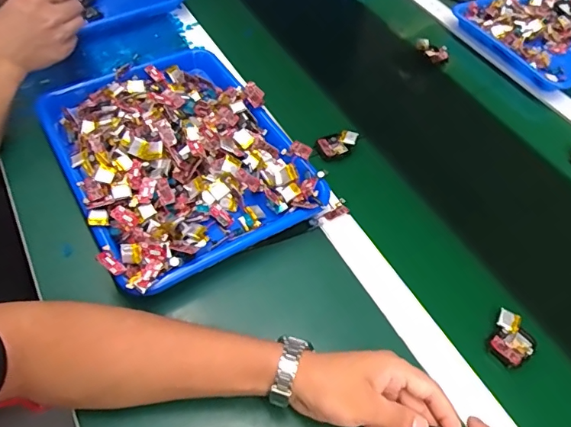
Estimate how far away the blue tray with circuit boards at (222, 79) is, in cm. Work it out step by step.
Edge pixels: (90, 232), (286, 134)
Real size ~ 26.6 cm
Apparent size = sqrt((286 - 90)**2 + (232 - 134)**2) = 219 px
Focal length ~ 470 px
Depth = focal length * real size / apparent size = 470 * 26.6 / 219 = 57.1 cm
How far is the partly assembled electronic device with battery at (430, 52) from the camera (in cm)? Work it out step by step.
Edge pixels: (415, 45), (449, 58)
Real size ~ 6.0 cm
Apparent size = sqrt((449 - 415)**2 + (58 - 45)**2) = 36 px
Depth = focal length * real size / apparent size = 470 * 6.0 / 36 = 78.3 cm
